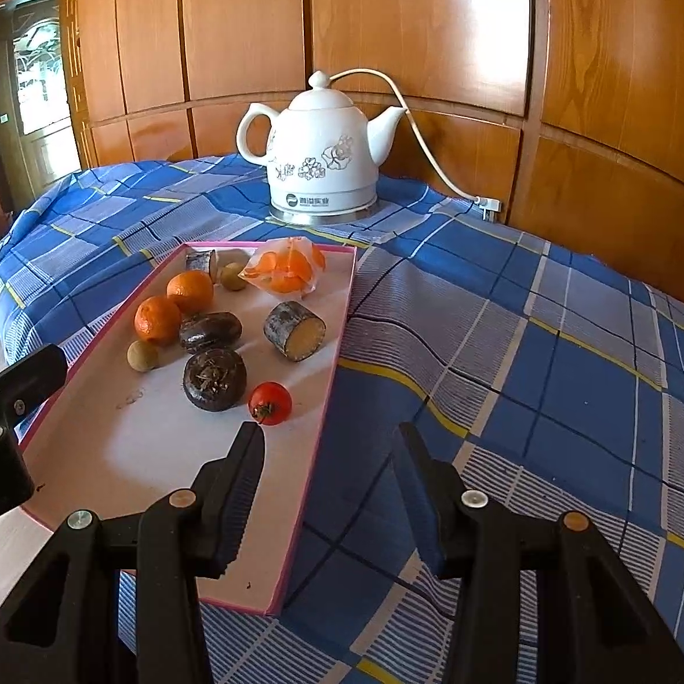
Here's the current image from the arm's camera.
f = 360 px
If an ultrasonic sensor beside the lens pinged both, which echo would return last: the white ceramic kettle or the small red fruit at (269, 402)?
[1] the small red fruit [2] the white ceramic kettle

[2]

Would a gripper starting at the right edge of the image have more or less risk of hitting the shallow pink-rimmed tray at (120, 436) than one at the left edge?
[1] less [2] more

[1]

In a depth map from this camera where larger values mean farther, would the white ceramic kettle have a smaller value than the small red fruit at (269, 402)?
[1] no [2] yes

[1]

If the image is read out row by row starting from the top, is the white ceramic kettle reached before the small red fruit at (269, 402)?
[1] yes [2] no

[1]

